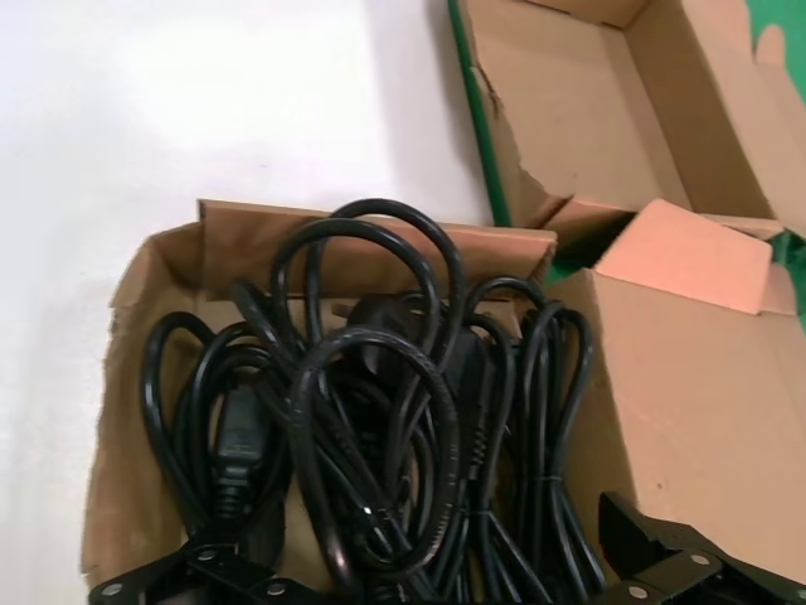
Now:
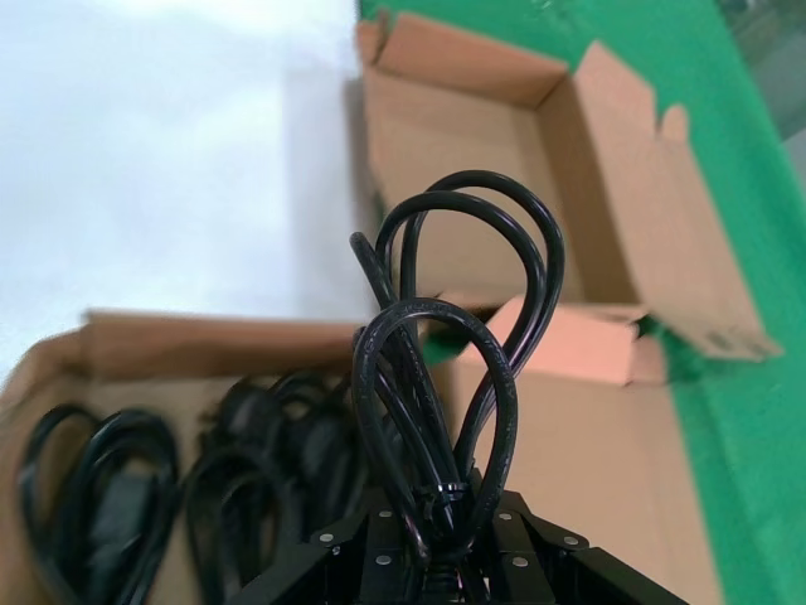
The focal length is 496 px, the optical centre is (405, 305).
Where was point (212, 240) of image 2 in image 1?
[307, 155]
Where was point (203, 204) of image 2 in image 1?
[295, 119]
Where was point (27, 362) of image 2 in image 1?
[142, 257]
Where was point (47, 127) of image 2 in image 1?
[128, 38]
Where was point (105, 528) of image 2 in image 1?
[230, 449]
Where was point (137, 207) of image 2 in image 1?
[227, 120]
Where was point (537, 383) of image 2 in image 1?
[666, 307]
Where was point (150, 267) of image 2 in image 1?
[246, 182]
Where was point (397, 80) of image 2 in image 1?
out of view
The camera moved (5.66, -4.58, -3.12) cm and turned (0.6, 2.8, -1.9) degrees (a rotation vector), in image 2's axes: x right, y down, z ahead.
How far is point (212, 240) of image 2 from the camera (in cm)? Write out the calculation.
Same point in image 1: (307, 155)
Lens distortion: small
Corrected for the turn = (307, 155) rotated by (-0.6, -2.8, 1.9) degrees = (287, 155)
Disparity in y = 155 - 240 = -85 px
Pixels from centre = 155 - 305 = -150 px
Depth = (focal length · move down - pixels from centre · move ahead) / disparity = (496 · (-4.58) - (-150) · (-3.12)) / (-85) = (-2271.68 - 468) / (-85) = -2739.68 / (-85) = 32.2 cm
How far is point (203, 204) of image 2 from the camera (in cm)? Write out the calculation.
Same point in image 1: (295, 119)
Lens distortion: small
Corrected for the turn = (295, 119) rotated by (-0.6, -2.8, 1.9) degrees = (276, 119)
Disparity in y = 119 - 204 = -85 px
Pixels from centre = 119 - 305 = -186 px
Depth = (focal length · move down - pixels from centre · move ahead) / disparity = (496 · (-4.58) - (-186) · (-3.12)) / (-85) = (-2271.68 - 580.32) / (-85) = -2852 / (-85) = 33.6 cm
